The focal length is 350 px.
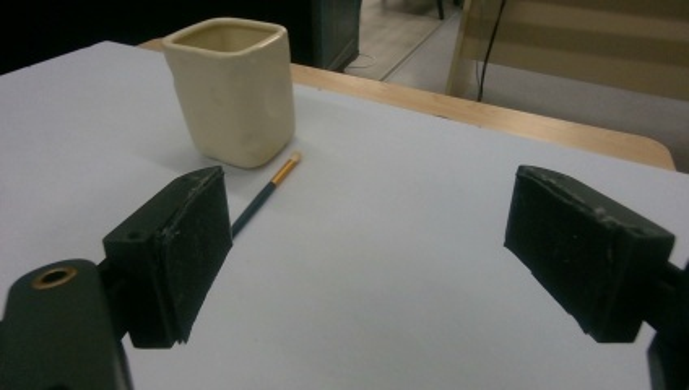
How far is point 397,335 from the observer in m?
0.21

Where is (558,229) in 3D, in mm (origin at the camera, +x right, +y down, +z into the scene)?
(51, 8, 84)

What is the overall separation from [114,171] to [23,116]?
7.25 inches

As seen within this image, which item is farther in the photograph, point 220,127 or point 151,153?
point 151,153

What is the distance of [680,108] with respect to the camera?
1.89 metres

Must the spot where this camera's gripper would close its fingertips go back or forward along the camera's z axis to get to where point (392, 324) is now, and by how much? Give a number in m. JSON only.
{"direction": "forward", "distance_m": 0.104}

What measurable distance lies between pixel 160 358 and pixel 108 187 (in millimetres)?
179

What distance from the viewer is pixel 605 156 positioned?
1.128ft

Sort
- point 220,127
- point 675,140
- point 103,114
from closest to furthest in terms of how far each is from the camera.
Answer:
point 220,127 < point 103,114 < point 675,140

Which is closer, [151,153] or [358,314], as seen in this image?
[358,314]

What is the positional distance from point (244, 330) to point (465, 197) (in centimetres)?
20.2

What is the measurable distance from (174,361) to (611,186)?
366 millimetres

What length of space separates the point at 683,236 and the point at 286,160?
0.33m

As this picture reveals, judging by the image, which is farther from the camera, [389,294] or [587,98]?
[587,98]

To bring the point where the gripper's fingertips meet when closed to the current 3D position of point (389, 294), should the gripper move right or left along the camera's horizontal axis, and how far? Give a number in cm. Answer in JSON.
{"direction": "right", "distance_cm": 2.1}

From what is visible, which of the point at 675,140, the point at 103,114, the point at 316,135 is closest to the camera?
the point at 316,135

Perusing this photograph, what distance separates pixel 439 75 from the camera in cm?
221.0

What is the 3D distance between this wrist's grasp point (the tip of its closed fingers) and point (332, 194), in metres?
0.19

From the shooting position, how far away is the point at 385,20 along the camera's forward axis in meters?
3.06

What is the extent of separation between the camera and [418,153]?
350mm

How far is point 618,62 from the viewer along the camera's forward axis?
1235mm

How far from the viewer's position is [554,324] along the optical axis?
0.704 feet

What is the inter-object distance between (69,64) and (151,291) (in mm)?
611

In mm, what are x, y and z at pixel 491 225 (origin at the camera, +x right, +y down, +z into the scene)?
(116, 24, 276)

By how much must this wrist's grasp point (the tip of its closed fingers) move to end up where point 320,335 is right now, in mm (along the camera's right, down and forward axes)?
(-23, 78, 98)

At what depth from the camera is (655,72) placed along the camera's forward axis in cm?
119.5

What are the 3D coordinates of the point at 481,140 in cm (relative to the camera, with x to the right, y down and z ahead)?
(14.4, -5.6, 36.7)
